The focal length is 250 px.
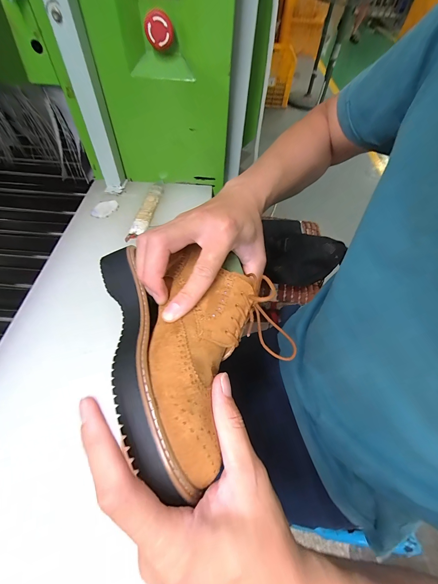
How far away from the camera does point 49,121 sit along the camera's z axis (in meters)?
0.453

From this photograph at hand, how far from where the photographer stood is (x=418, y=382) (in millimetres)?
197

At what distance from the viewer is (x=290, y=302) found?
64.9 centimetres

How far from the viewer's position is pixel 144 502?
0.446 feet

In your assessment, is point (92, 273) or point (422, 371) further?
point (92, 273)

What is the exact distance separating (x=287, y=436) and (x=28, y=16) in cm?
63.9

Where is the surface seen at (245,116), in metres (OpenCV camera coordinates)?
(0.048, -0.315, 0.456)

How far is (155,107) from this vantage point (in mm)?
405

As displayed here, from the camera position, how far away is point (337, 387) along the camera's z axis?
27.6 centimetres

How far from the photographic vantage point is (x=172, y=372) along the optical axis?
18.8 centimetres

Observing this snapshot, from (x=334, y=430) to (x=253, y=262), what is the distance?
21.3cm

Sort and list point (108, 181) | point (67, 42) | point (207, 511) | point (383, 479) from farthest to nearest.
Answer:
point (108, 181)
point (67, 42)
point (383, 479)
point (207, 511)

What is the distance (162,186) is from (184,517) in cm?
48.9

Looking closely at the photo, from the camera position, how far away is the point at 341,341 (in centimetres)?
26.4

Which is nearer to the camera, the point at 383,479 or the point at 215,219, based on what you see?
the point at 215,219

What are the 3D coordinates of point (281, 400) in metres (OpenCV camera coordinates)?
(0.086, 0.150, 0.352)

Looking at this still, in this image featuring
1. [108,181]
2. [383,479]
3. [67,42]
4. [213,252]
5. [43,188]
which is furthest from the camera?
[43,188]

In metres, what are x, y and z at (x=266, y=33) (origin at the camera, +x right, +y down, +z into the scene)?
(0.076, -0.412, 0.406)

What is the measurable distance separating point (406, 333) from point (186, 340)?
178 millimetres

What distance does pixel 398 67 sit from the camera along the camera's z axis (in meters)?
0.259

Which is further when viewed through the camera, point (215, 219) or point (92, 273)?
point (92, 273)

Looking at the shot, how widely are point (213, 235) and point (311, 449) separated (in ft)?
0.930

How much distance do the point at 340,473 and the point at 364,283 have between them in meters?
0.224
